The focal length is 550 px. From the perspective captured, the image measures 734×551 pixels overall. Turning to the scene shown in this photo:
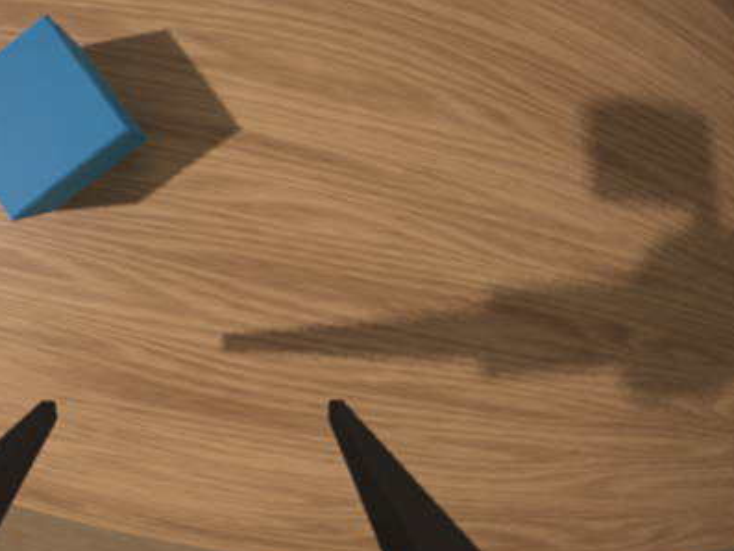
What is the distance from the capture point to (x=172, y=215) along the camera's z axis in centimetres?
18.6

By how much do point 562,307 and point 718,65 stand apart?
0.549 ft

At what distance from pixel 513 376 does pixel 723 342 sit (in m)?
0.16

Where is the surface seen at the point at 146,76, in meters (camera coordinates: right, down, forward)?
(-0.076, -0.072, 0.175)

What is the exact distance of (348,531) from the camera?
23.2 centimetres

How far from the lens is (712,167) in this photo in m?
0.26

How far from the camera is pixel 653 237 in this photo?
0.25m

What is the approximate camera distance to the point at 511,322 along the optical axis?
0.23m

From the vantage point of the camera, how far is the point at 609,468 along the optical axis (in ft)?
0.89

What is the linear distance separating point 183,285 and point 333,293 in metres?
0.06

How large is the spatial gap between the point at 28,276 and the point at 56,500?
0.10 m

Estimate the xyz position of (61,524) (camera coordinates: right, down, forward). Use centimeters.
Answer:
(-63.1, 55.9, 96.9)

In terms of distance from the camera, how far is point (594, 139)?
230mm

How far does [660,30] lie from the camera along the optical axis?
234 mm

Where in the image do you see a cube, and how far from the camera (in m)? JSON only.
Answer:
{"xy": [39, 121], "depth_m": 0.129}
